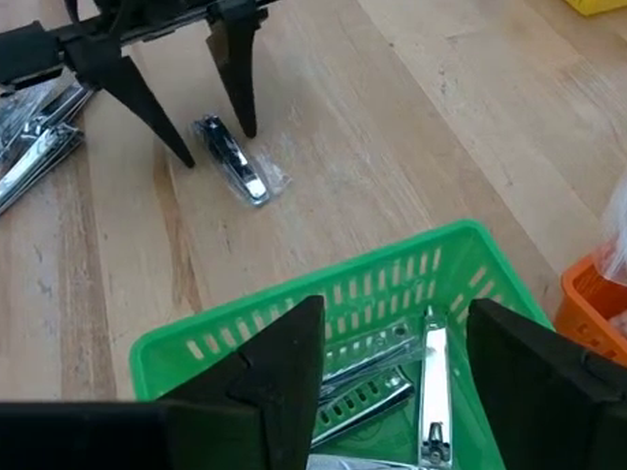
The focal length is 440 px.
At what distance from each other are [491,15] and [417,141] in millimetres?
165

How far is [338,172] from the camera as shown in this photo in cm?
27.7

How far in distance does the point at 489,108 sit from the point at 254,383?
294mm

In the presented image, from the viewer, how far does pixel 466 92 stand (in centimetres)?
31.1

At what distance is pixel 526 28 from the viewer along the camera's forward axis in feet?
1.145

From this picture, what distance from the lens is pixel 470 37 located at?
34.5 cm

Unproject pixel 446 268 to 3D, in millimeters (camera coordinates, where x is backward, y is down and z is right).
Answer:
(-196, 15, 61)

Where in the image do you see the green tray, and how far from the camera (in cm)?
(362, 290), 18.8 cm

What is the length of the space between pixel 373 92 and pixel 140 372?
0.791 ft

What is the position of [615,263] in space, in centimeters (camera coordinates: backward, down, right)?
(-16.0, 1.1, 11.7)

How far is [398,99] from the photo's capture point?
31.0 cm

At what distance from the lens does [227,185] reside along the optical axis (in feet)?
0.903

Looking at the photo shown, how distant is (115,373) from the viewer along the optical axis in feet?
0.712

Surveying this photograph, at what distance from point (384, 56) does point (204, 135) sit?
0.497ft

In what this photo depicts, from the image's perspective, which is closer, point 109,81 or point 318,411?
point 318,411

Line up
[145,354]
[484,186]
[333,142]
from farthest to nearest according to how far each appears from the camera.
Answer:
[333,142] → [484,186] → [145,354]

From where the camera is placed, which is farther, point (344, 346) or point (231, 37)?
point (231, 37)

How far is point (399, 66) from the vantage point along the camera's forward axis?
0.329m
